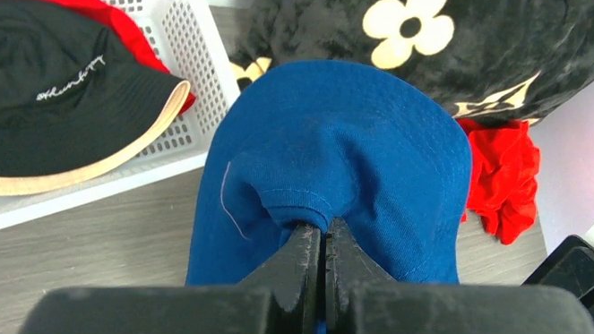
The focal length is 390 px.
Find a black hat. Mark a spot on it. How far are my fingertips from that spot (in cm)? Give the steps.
Where the fingertips would meet: at (319, 223), depth: about 14.9 cm
Black hat: at (58, 105), depth: about 42.5 cm
Forward = object depth - fingertip depth = 42.5 - 14.9 = 27.6 cm
Right of the fingertips: about -29.4 cm
Down from the fingertips: about -9.8 cm
Straight-line distance = sqrt(forward^2 + right^2 + down^2) = sqrt(27.6^2 + (-29.4)^2 + (-9.8)^2) = 41.5 cm
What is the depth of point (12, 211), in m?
0.344
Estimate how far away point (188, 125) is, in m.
0.520
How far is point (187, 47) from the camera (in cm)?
48.3
